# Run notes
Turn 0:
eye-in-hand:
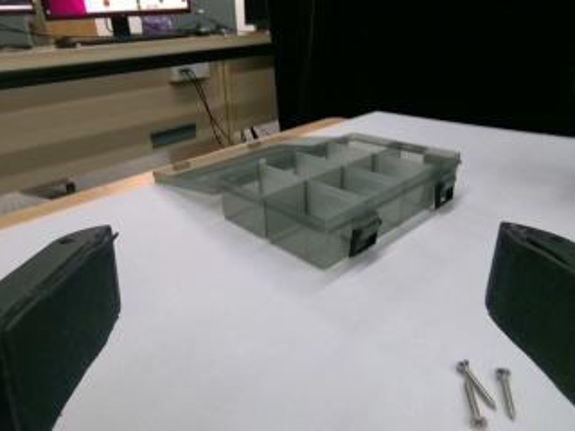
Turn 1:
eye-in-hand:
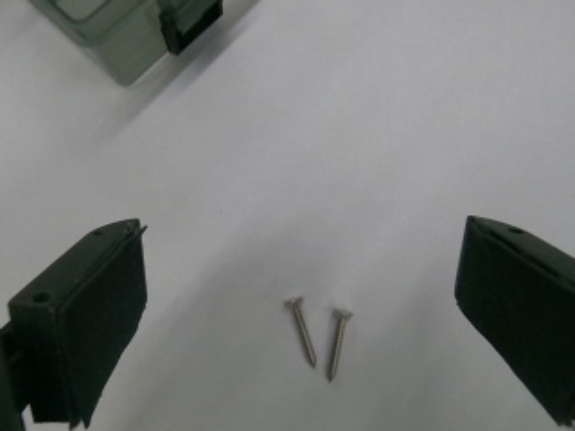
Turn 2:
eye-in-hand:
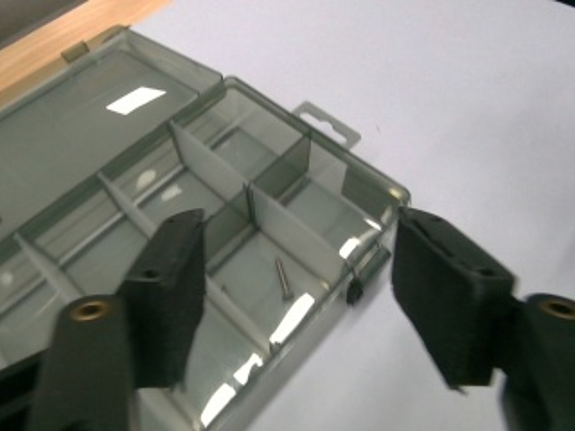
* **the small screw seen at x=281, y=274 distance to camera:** 210 millimeters.
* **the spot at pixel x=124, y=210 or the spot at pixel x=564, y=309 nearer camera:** The spot at pixel x=564, y=309.
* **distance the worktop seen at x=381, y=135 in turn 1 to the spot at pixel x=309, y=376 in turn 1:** 94 millimeters.
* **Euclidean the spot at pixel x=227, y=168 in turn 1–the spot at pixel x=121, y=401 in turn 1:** 92 millimeters.
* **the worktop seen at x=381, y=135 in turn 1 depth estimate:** 155 millimeters.
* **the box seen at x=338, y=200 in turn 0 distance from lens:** 312 millimeters.
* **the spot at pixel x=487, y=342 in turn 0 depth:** 219 millimeters.
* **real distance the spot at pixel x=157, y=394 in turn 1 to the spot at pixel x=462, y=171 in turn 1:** 139 millimeters.
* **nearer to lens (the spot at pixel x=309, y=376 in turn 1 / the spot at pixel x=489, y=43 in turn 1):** The spot at pixel x=309, y=376 in turn 1.
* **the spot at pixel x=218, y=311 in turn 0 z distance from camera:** 244 millimeters.
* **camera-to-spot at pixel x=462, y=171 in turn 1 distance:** 153 millimeters.
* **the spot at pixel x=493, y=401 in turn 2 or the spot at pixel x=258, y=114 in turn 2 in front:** The spot at pixel x=493, y=401 in turn 2.
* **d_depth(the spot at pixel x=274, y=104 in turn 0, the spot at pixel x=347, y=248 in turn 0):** 1526 millimeters.
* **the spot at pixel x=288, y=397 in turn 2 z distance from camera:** 183 millimeters.
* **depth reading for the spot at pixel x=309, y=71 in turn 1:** 160 millimeters.
